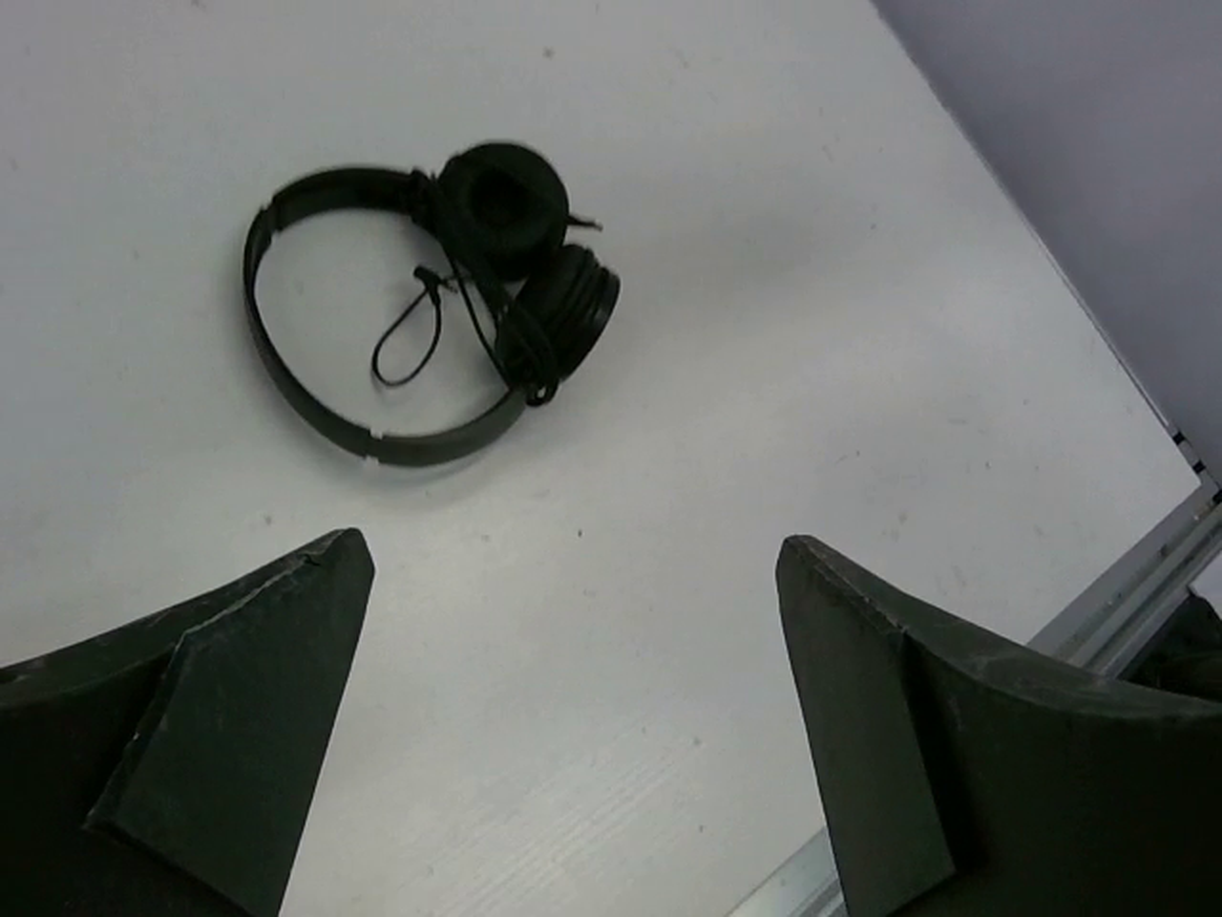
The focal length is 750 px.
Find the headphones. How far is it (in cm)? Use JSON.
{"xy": [493, 209], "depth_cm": 36.4}
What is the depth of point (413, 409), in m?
0.356
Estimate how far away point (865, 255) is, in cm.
54.0
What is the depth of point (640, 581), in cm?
37.2
